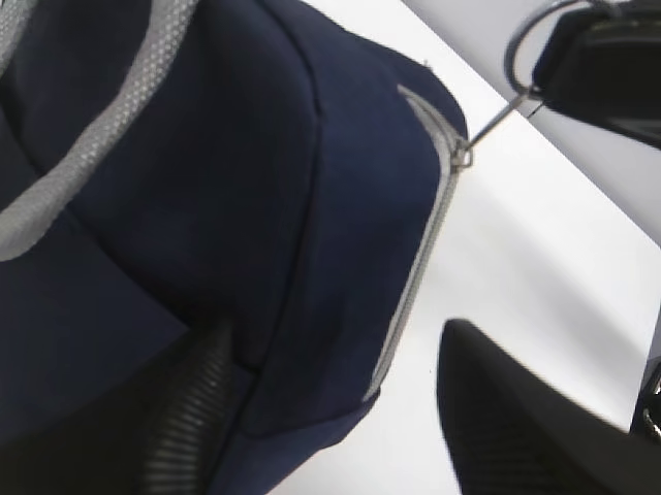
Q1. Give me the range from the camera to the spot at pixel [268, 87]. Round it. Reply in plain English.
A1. In this image, the depth of the spot at pixel [268, 87] is roughly 11 cm.

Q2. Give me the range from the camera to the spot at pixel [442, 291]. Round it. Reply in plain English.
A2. In this image, the depth of the spot at pixel [442, 291] is roughly 45 cm.

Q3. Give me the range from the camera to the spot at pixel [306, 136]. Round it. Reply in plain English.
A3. In this image, the depth of the spot at pixel [306, 136] is roughly 10 cm.

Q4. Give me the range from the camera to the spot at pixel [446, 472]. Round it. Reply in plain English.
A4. In this image, the depth of the spot at pixel [446, 472] is roughly 35 cm.

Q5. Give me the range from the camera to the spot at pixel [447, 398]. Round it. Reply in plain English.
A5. In this image, the depth of the spot at pixel [447, 398] is roughly 11 cm.

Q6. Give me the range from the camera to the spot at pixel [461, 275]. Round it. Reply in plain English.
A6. In this image, the depth of the spot at pixel [461, 275] is roughly 47 cm.

